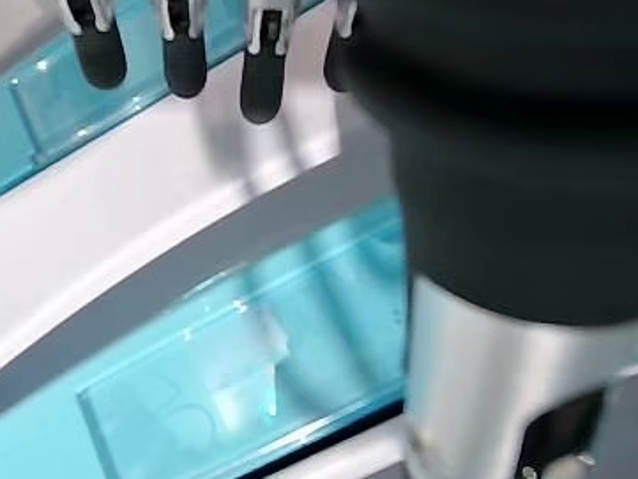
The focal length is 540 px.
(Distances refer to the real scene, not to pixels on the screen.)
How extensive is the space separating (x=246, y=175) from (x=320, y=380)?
0.249 feet

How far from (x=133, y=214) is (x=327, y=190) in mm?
71

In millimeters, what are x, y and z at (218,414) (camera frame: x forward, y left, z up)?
(149, 29, -50)

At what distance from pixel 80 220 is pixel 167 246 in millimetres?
41

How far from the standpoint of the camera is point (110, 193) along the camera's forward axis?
7.70 inches

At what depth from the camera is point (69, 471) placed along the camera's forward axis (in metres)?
0.152

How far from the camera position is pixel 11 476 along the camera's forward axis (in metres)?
0.154

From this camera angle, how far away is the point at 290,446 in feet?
0.474

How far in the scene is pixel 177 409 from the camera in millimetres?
151

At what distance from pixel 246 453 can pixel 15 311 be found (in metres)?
0.107

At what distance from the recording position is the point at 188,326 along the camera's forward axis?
15.6cm

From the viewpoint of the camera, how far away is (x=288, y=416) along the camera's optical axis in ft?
0.479

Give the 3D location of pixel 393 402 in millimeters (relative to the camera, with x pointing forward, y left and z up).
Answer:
(145, -19, -42)

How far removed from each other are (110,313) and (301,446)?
3.17 inches

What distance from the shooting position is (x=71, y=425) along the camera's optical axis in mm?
155

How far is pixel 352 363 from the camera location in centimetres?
14.8

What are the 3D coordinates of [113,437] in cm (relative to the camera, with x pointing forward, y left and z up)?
(15.2, 6.1, -5.9)

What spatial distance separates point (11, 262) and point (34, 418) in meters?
0.067
